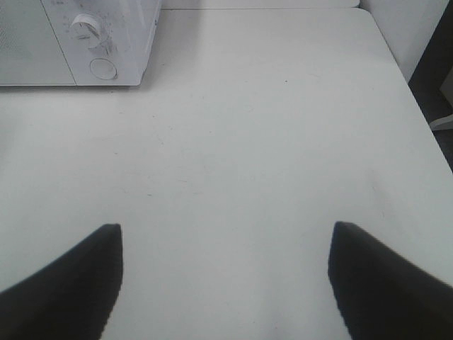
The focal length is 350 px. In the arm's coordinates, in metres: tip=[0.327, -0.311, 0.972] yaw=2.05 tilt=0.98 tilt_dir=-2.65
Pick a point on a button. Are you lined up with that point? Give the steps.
Button: pixel (105, 66)
Going straight down, the gripper lands: below the picture
Error right in the picture: about -0.163 m
Error up in the picture: about 0.343 m
Picture right, in the arm's axes = (cos(yaw), sin(yaw)) = (cos(2.05), sin(2.05)) = (-0.461, 0.887)
Picture up, in the arm's axes = (-sin(yaw), cos(yaw)) = (-0.887, -0.461)
Move = error right * picture right + error up * picture up = -0.163 * (-0.461, 0.887) + 0.343 * (-0.887, -0.461) = (-0.229, -0.303) m
New position = tip + move = (0.327, -0.311) + (-0.229, -0.303) = (0.098, -0.614) m
Distance to move = sqrt((-0.229)^2 + (-0.303)^2) = 0.380 m
Lined up (within 0.02 m)? 0.380 >= 0.02, so no
